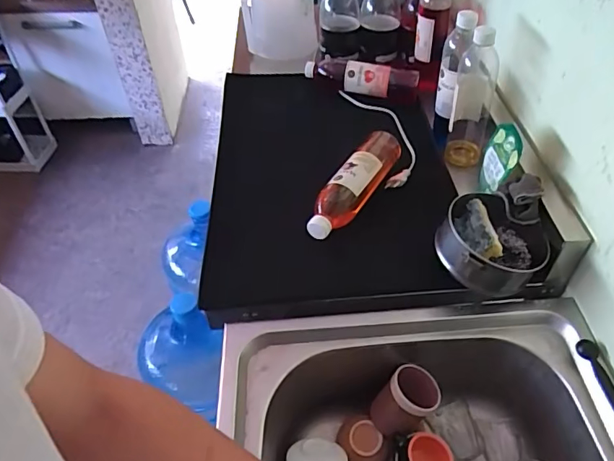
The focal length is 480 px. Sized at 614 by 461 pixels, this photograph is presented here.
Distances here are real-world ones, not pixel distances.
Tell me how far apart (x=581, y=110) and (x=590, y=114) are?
2.2 centimetres

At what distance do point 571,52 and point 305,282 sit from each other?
1.670 feet

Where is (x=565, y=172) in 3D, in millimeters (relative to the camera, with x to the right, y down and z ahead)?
(365, -82, 648)

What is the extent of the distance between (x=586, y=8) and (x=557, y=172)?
21.8 cm

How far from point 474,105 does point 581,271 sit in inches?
12.90

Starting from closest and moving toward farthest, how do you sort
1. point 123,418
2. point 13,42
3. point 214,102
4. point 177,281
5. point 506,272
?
point 123,418
point 506,272
point 177,281
point 13,42
point 214,102

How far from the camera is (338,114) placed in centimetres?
96.4

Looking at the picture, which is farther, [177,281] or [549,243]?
[177,281]

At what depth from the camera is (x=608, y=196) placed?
22.36 inches

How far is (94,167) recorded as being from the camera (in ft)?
6.469

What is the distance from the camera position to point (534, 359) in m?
0.623

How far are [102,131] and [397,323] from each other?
1.825 m

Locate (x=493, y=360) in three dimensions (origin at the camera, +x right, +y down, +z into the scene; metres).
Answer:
(0.258, 0.179, 0.645)

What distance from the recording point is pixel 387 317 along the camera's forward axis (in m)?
0.645

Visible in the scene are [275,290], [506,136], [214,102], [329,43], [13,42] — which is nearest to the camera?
[506,136]

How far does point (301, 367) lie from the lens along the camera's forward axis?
623mm

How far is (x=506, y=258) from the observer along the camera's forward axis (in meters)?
0.620

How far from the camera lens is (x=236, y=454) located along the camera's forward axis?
373mm

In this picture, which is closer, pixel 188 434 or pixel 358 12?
pixel 188 434

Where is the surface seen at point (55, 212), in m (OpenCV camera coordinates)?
(-0.920, -0.068, 1.892)

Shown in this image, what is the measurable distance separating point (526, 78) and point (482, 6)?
293mm

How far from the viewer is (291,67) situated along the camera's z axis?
1.046 m

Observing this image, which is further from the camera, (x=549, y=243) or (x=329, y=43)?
(x=329, y=43)
